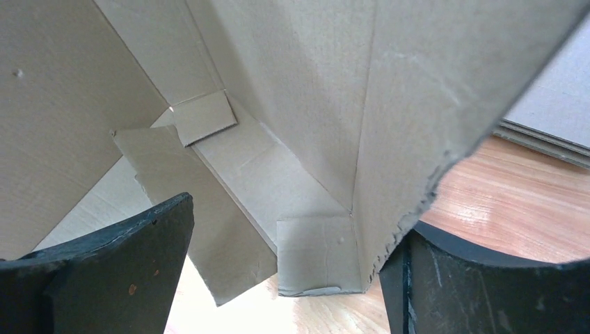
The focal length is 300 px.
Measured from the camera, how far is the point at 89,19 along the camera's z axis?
0.195m

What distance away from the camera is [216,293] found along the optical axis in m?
0.227

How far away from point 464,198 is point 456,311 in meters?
0.169

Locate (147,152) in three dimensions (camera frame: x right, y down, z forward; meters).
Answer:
(-0.129, -0.012, 0.266)

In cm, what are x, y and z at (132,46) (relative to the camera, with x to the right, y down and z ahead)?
(-12.1, -9.0, 22.5)

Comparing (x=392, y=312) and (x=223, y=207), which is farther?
(x=223, y=207)

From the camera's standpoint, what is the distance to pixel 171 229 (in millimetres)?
122

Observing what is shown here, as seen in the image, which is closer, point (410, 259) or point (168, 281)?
point (410, 259)

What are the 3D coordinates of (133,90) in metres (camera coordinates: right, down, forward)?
(-0.132, -0.062, 0.247)

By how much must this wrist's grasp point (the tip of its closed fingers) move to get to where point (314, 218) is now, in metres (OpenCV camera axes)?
(0.023, 0.022, 0.079)

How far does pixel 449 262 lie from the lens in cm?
7.0

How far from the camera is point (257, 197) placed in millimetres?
249

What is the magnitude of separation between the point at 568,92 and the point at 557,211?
0.294 ft

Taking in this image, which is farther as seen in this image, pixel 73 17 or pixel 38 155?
pixel 38 155

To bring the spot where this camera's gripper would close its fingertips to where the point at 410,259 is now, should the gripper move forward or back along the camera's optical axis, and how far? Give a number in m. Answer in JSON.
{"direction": "back", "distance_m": 0.056}

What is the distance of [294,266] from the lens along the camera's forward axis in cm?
21.5

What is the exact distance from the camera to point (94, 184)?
270 millimetres

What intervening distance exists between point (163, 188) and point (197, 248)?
2.35 inches

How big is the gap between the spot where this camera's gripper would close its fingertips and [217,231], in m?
0.114

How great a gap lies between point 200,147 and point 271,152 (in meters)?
0.068

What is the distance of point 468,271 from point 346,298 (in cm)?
16.1

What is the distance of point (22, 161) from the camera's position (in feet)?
0.678

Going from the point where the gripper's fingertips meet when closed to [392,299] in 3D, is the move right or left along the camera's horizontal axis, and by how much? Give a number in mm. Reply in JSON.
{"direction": "right", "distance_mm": 44}

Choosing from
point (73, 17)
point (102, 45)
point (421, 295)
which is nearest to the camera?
point (421, 295)

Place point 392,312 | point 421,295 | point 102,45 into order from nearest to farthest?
point 421,295, point 392,312, point 102,45

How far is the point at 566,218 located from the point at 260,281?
0.698 feet

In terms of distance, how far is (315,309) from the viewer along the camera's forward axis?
20.9 cm
